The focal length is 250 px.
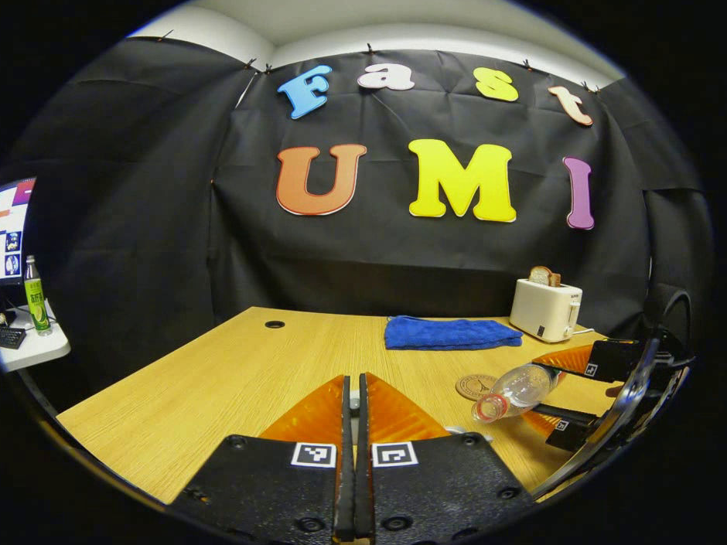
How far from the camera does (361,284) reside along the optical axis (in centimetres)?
72.5

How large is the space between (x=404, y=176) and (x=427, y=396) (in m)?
0.661

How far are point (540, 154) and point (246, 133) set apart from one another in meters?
1.077

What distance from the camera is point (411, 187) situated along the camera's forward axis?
69.3 centimetres

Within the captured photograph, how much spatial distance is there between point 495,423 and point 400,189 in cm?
69.1

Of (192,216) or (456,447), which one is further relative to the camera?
(192,216)

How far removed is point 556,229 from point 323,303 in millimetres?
804

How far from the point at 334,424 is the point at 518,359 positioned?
1.587ft

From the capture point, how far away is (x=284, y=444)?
2.52 inches

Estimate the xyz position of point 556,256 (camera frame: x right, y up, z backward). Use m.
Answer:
(0.622, 0.063, -0.617)

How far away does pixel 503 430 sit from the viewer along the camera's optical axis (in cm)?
21.3

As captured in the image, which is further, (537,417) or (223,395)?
(223,395)

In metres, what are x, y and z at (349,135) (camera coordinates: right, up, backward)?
(-0.046, 0.535, -0.730)

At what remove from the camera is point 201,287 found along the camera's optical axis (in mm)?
742

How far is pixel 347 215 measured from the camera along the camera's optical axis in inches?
28.54

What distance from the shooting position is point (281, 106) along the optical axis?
0.732m

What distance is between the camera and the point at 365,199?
718 millimetres

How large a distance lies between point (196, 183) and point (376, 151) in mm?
638

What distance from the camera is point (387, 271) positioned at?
0.708m

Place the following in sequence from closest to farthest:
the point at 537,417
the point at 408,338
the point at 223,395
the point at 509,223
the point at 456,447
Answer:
the point at 456,447, the point at 537,417, the point at 223,395, the point at 408,338, the point at 509,223

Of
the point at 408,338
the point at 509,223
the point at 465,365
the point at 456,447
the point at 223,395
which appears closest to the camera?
the point at 456,447

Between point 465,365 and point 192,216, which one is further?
point 192,216

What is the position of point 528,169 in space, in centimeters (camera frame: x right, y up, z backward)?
(53.8, 38.1, -60.5)
